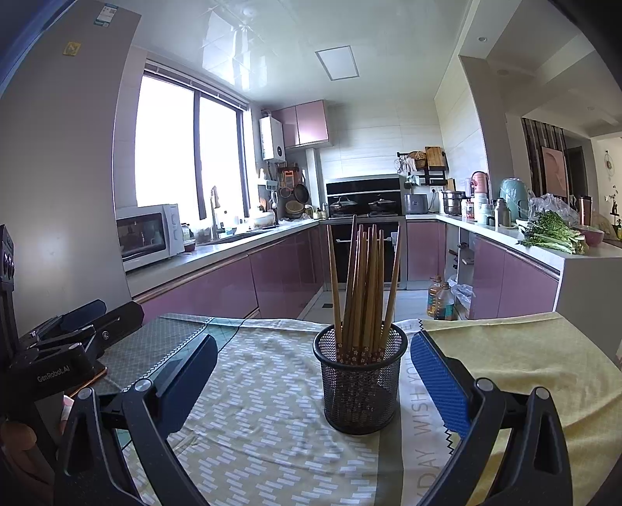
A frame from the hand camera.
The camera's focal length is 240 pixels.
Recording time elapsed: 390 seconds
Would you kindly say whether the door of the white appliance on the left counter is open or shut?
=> Its door is shut.
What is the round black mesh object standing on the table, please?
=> A mesh holder containing chopsticks.
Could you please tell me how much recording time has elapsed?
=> The elapsed recording time is 390 seconds.
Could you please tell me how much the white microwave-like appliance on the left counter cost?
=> Sorry, the photo can't show that.
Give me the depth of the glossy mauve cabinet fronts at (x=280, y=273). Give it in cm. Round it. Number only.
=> 165
